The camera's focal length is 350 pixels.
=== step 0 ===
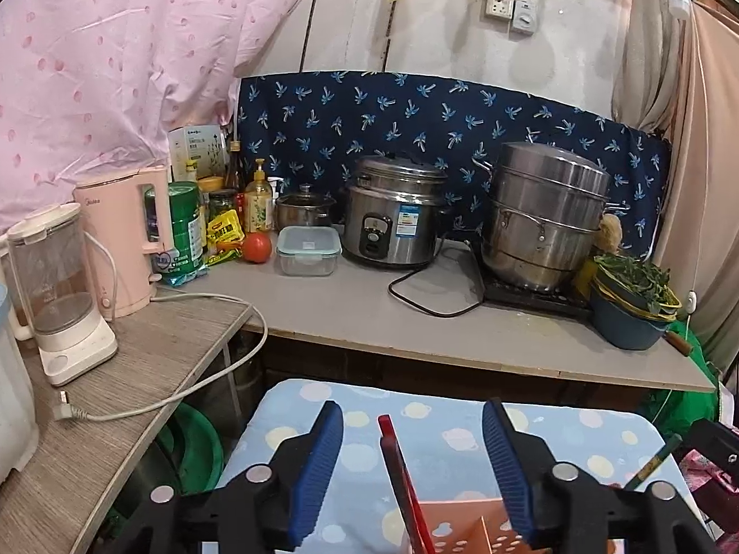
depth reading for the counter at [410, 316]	67.1 centimetres
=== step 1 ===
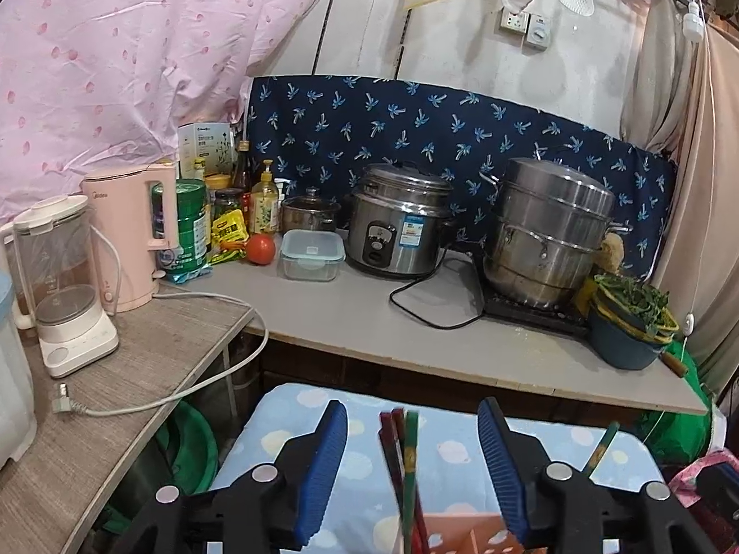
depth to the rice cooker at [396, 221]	77.2 centimetres
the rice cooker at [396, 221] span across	22.6 centimetres
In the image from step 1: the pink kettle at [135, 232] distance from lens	43.3 centimetres
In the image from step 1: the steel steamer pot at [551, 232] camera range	68.0 centimetres
